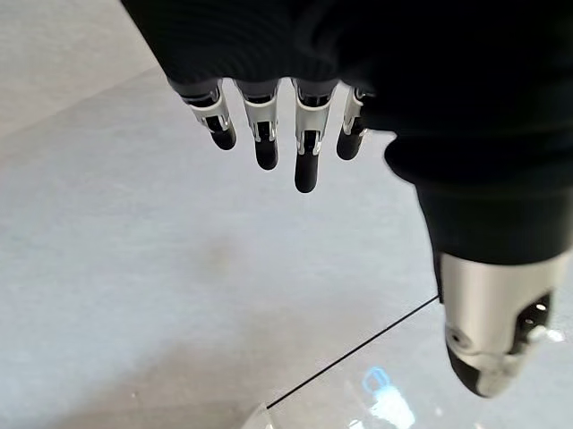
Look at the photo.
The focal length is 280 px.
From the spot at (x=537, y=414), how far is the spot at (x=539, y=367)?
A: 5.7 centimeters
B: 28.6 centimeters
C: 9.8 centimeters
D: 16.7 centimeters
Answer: C
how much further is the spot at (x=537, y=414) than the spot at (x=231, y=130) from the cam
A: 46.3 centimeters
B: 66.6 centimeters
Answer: A
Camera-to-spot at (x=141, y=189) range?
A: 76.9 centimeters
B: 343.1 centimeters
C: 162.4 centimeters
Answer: A
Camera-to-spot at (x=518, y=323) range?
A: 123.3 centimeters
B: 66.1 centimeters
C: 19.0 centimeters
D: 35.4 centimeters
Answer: C
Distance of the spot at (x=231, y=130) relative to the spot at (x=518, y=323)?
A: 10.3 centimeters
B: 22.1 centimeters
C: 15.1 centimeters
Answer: B
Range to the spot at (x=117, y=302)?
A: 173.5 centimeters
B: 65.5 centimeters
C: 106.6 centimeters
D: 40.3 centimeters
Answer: B
